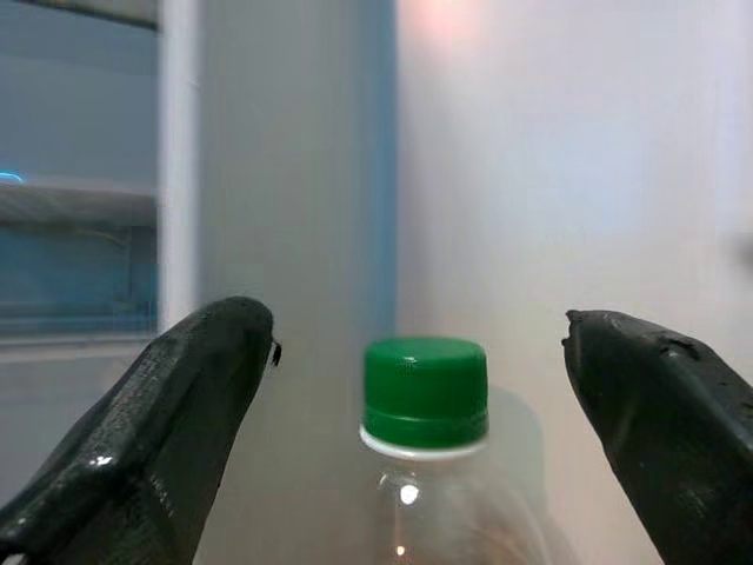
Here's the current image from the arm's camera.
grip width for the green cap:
0.024 m
